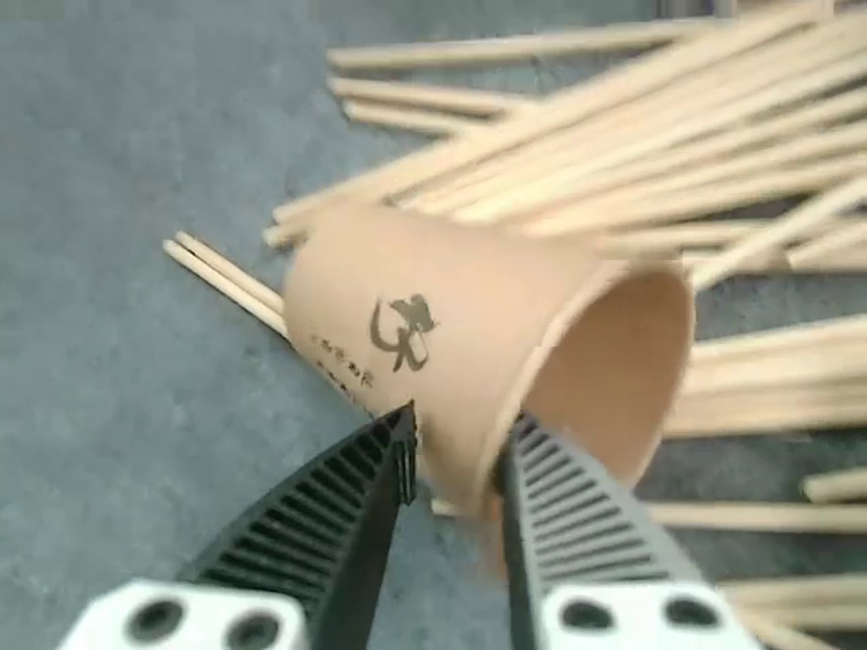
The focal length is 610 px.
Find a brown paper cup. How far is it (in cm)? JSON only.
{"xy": [477, 324], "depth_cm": 12.6}
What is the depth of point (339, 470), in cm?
10.8
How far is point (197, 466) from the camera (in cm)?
22.7
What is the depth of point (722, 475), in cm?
16.1
